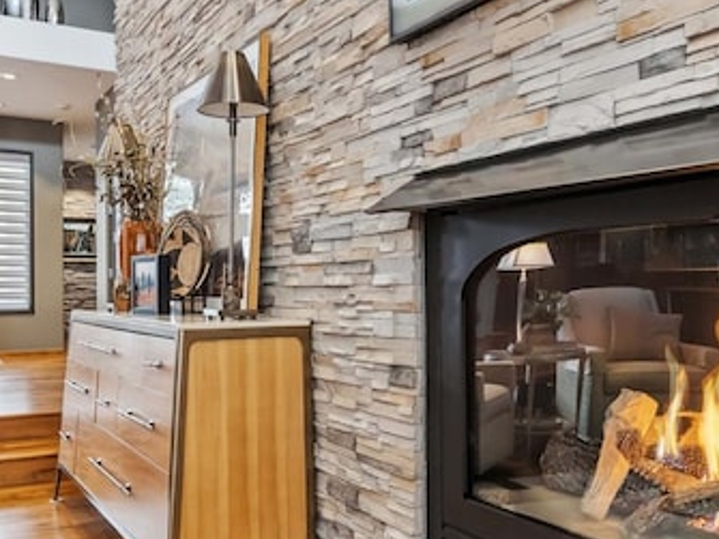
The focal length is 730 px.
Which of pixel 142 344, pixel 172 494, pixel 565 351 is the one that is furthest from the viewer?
pixel 142 344

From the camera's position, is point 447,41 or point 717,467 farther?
point 447,41

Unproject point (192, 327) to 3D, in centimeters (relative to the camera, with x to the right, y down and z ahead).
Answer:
(-46, 16, 202)

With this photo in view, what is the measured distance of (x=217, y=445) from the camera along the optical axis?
79.9 inches

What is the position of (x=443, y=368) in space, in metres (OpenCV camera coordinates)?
(0.20, 0.24, 1.74)

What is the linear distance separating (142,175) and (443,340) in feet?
6.95

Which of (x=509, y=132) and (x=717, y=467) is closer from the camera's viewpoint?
(x=717, y=467)

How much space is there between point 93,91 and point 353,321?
17.8 ft

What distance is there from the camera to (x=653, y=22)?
1257 mm

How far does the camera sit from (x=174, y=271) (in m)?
2.91

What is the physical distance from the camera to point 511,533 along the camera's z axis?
153 centimetres

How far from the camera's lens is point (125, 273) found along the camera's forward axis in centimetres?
328

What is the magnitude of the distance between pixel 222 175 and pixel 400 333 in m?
1.26

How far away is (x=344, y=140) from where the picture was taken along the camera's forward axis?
2.15m

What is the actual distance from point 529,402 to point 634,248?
44 centimetres

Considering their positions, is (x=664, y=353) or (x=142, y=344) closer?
(x=664, y=353)

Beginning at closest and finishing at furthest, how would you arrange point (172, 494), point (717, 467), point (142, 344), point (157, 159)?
1. point (717, 467)
2. point (172, 494)
3. point (142, 344)
4. point (157, 159)

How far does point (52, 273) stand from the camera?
7686 mm

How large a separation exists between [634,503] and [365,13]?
1.42m

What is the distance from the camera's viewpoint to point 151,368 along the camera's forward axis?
2.20 metres

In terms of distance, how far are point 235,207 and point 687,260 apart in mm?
1745

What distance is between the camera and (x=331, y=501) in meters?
2.16

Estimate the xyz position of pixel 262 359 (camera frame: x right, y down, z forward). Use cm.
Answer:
(-29, 27, 215)
